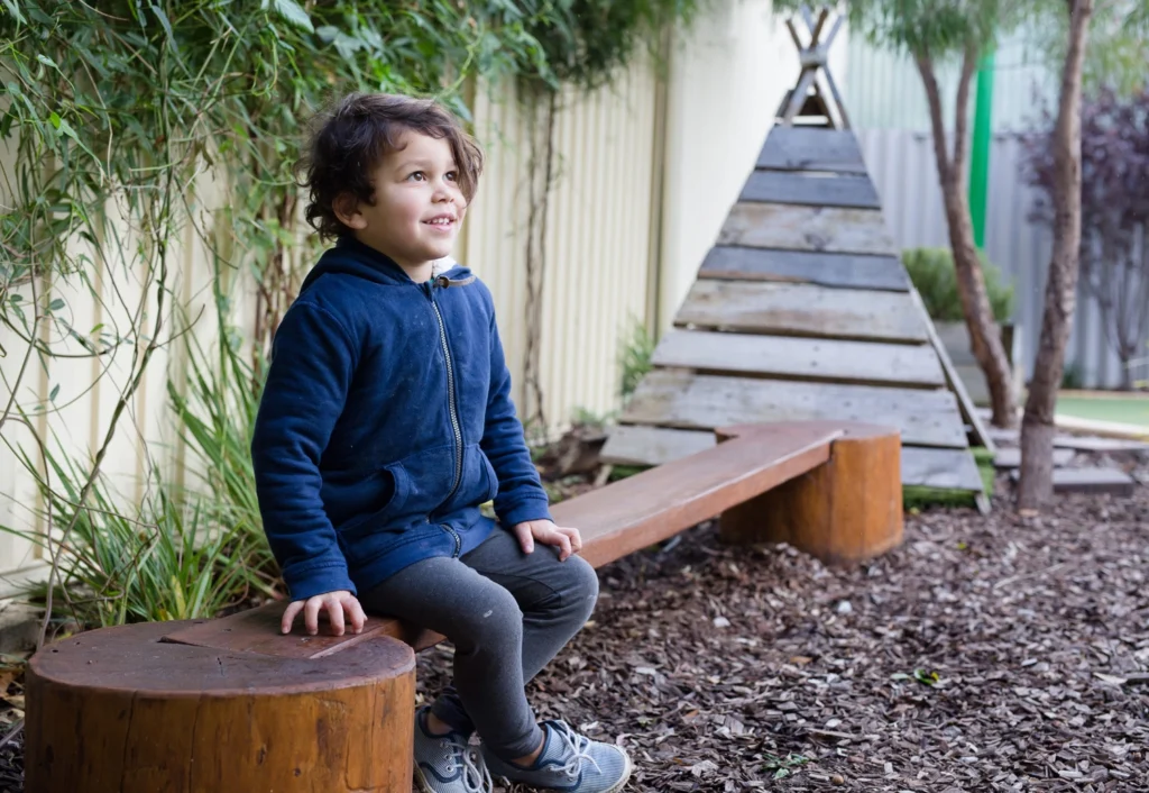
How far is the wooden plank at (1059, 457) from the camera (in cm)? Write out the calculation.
Edges: (993, 458), (1073, 458)
True span ≈ 36.7 cm
Span in the image = 1073 - 993 = 80 px
Focal length ≈ 1220 px
Distance = focal length · true span / span in the image = 1220 · 36.7 / 80 = 559.7 cm
